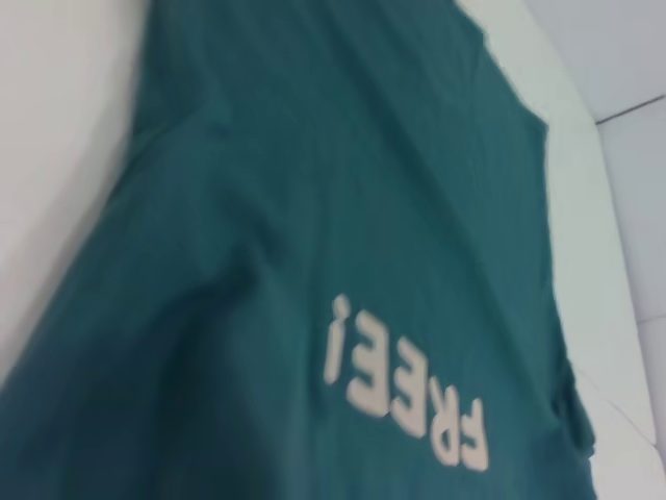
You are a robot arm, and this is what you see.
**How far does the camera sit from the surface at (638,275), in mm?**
954

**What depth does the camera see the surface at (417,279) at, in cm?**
41.6

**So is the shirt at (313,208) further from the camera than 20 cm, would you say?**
Yes.

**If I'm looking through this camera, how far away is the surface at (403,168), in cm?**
44.8

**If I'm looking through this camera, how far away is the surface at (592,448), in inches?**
19.9

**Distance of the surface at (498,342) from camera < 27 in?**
Yes.

